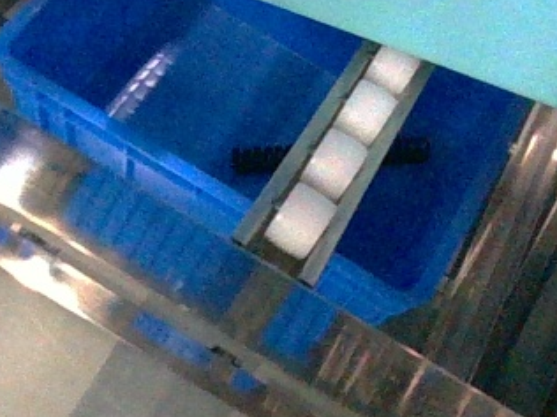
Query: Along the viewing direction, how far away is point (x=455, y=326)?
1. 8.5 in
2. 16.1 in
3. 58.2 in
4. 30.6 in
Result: 4
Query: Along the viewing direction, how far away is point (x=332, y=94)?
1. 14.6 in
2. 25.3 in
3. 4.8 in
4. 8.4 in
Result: 1
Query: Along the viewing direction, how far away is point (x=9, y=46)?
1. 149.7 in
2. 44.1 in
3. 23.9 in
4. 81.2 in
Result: 3
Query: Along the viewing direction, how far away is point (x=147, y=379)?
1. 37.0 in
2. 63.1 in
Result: 1
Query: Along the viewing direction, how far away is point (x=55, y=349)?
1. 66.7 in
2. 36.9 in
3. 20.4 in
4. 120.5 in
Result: 2
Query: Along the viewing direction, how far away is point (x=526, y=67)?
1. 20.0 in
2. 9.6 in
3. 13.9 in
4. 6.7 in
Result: 3
